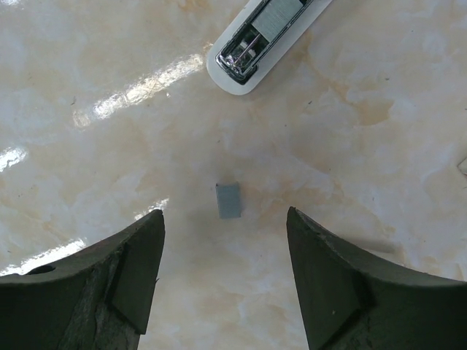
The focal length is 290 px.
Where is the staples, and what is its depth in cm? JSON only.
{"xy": [228, 200], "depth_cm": 17.5}
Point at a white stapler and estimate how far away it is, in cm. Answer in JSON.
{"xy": [266, 33], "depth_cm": 12.6}
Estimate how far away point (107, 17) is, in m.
0.146
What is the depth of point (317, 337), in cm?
10.0
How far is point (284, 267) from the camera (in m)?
0.192
